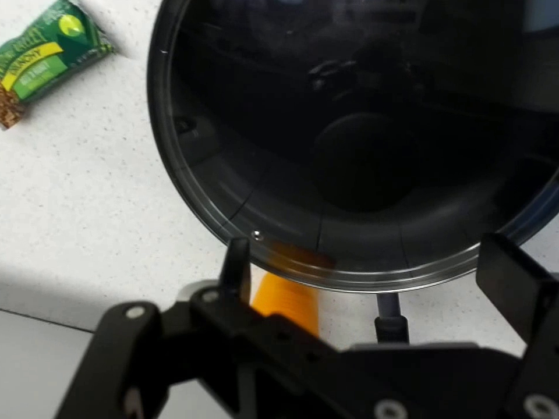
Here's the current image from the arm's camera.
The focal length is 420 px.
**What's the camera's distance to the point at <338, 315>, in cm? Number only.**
44.7

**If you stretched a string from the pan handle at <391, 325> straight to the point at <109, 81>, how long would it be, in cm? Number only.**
30.1

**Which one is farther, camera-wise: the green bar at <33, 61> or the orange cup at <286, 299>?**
orange cup

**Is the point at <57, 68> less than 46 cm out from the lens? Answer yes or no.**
yes

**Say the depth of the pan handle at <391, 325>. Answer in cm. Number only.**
34.6

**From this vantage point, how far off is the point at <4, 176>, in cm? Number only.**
41.3

